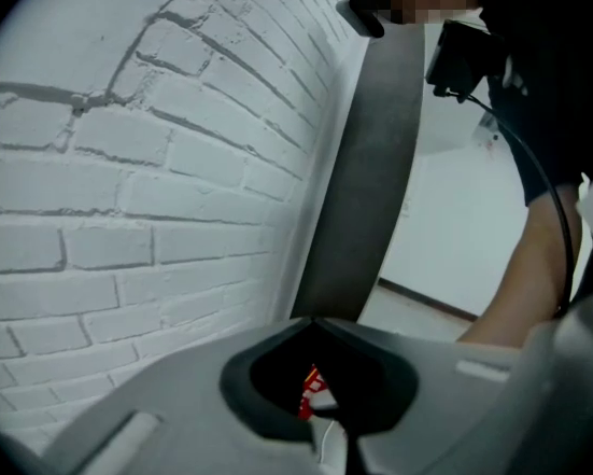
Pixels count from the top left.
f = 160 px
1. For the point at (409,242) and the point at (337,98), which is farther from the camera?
Of the pair the point at (409,242) and the point at (337,98), the one farther out is the point at (409,242).
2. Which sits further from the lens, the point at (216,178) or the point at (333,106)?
Ranking the point at (333,106) and the point at (216,178) by depth, the farther comes out as the point at (333,106).
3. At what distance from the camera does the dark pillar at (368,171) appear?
The depth of the dark pillar at (368,171) is 37.2 cm.
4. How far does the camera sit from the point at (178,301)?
The picture puts the point at (178,301) at a depth of 22.3 cm.
